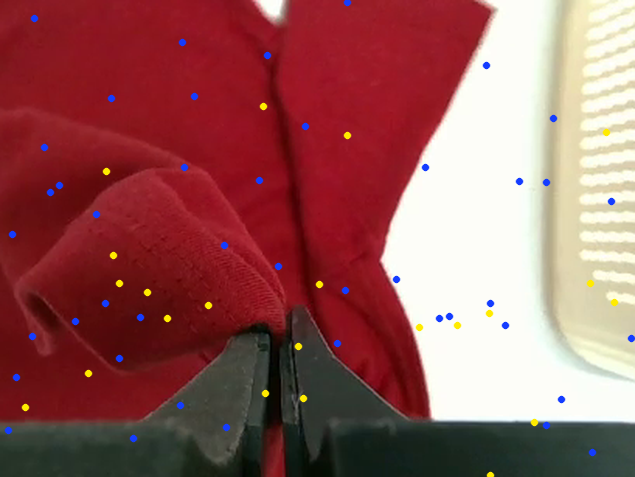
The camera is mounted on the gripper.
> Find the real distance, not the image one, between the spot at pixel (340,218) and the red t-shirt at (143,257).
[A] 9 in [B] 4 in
A
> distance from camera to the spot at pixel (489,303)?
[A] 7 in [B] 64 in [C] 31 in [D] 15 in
D
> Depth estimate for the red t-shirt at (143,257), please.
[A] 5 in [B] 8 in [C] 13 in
A
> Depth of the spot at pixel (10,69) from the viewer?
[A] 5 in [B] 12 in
B
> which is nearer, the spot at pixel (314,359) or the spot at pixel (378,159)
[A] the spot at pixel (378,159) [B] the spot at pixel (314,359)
B
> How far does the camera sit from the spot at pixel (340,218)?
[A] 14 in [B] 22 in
A
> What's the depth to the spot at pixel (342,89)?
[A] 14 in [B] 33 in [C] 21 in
A
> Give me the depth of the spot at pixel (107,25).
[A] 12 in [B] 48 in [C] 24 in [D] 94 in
A
